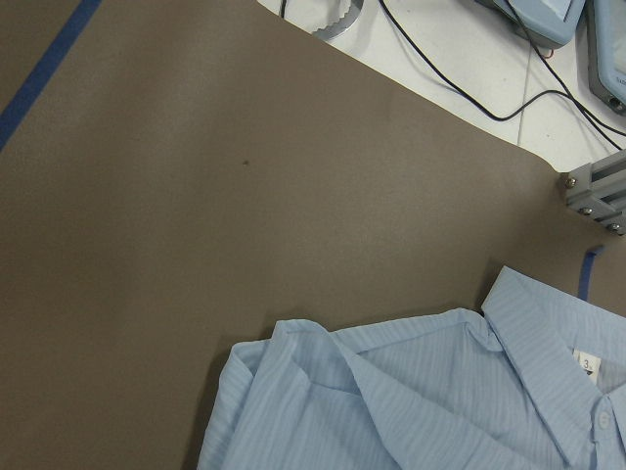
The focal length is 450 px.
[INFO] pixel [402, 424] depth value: 26cm
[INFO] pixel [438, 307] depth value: 30cm
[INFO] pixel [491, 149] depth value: 36cm
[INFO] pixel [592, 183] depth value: 35cm
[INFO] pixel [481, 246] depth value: 33cm
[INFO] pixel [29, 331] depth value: 21cm
